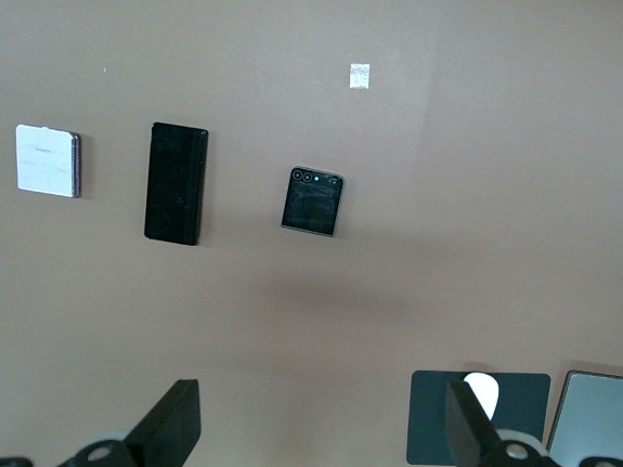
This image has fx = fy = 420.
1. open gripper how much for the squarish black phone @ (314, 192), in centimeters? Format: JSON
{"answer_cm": 7.0}
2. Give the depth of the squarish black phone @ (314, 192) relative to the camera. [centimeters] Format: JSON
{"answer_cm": 56.2}
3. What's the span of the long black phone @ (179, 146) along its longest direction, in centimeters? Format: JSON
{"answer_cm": 15.7}
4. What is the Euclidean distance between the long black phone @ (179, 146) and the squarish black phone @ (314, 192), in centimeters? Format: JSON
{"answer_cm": 18.7}
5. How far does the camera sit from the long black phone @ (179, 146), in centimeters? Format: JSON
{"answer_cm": 54.8}
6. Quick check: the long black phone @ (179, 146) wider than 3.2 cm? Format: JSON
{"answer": true}
